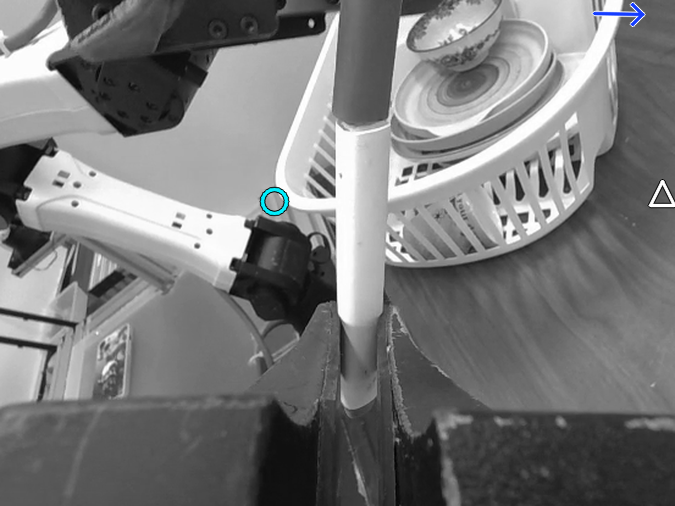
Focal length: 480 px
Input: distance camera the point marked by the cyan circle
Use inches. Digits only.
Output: 30.6
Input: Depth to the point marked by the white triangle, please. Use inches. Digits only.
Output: 16.5
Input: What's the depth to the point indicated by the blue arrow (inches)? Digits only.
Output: 21.4
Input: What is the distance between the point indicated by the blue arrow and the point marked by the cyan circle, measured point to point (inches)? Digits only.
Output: 21.9
